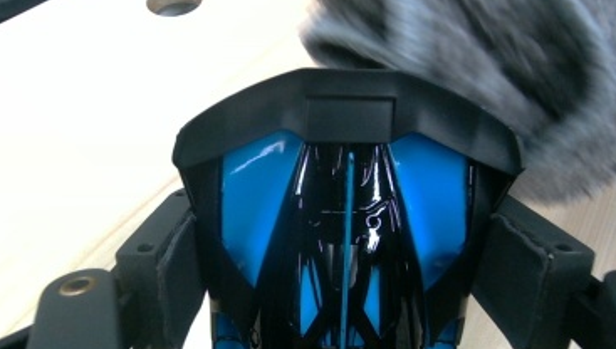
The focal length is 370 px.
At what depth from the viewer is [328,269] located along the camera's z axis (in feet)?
0.25

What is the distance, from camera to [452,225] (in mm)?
76

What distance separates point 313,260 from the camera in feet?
0.25

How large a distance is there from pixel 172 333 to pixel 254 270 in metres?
0.02

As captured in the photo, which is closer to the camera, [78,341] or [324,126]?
[78,341]

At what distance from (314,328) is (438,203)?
0.04 meters

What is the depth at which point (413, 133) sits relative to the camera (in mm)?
72

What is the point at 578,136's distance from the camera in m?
0.10

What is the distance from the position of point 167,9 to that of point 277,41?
0.12 m

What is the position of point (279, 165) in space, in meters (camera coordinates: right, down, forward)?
(-0.006, -0.002, 0.076)

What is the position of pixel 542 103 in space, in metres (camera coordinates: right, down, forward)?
(0.063, -0.019, 0.099)

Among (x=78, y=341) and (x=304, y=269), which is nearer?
(x=78, y=341)

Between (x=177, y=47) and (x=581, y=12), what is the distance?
0.27 m

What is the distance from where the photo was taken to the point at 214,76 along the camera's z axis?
27.6 centimetres

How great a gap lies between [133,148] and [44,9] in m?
0.18

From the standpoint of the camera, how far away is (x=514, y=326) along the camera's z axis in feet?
0.22

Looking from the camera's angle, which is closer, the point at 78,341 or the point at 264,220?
the point at 78,341

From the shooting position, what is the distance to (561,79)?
0.309ft

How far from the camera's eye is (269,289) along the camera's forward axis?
0.08 meters

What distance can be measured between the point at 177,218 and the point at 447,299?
0.06 metres

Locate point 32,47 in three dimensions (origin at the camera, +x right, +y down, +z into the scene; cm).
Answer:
(-21.8, -10.1, 28.3)
